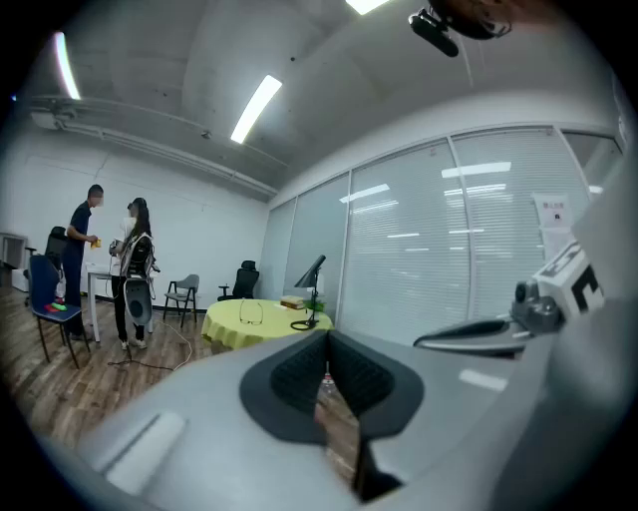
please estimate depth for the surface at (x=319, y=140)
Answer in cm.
The depth is 239.5 centimetres.
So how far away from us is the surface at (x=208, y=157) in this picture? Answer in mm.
The camera is 2326 millimetres from the surface at (x=208, y=157).
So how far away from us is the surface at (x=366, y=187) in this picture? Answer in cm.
About 152.3 centimetres from the camera.
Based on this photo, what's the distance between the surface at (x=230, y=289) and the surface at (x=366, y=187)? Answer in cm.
~313.8 centimetres
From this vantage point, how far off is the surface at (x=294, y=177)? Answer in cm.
Maybe 273.5 centimetres.
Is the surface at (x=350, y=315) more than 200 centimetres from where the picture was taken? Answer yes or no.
No.
